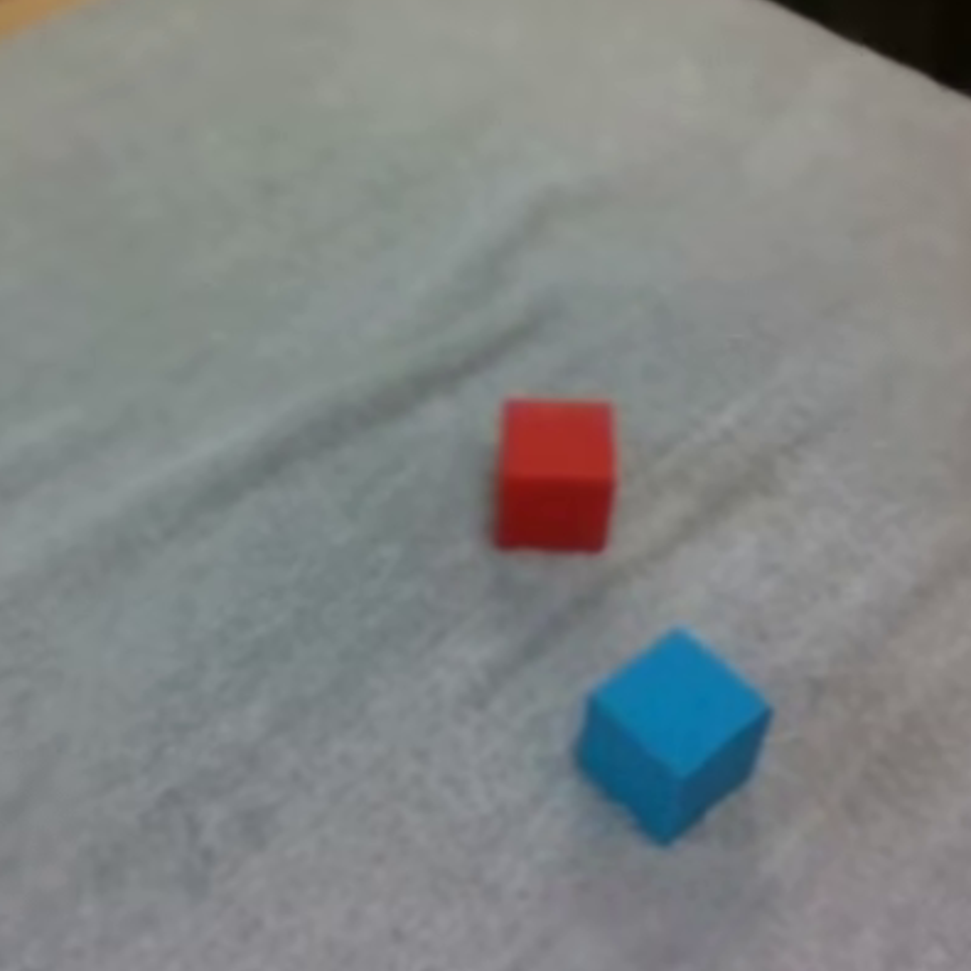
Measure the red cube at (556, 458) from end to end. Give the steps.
True size ≈ 5.7 cm
Edge pixels: (552, 551), (559, 399)
Size in pixels = √((559 − 552)² + (551 − 399)²) = 152 px
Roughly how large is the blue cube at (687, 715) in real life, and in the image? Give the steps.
True size ≈ 5.9 cm
Edge pixels: (607, 796), (734, 669)
Size in pixels = √((734 − 607)² + (796 − 669)²) = 180 px
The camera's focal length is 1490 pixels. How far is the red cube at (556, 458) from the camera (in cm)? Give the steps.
Depth = focal length × true size / size in pixels = 1490 × 5.7 / 152 = 55.9 cm
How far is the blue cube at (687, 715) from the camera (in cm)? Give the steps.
Depth = focal length × true size / size in pixels = 1490 × 5.9 / 180 = 48.8 cm
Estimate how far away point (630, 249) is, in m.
0.71
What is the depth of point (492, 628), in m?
0.55
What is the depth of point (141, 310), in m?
0.68
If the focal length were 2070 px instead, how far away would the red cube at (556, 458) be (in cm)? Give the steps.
Depth = focal length × true size / size in pixels = 2070 × 5.7 / 152 = 77.6 cm
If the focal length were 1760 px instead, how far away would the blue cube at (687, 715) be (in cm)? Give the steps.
Depth = focal length × true size / size in pixels = 1760 × 5.9 / 180 = 57.7 cm
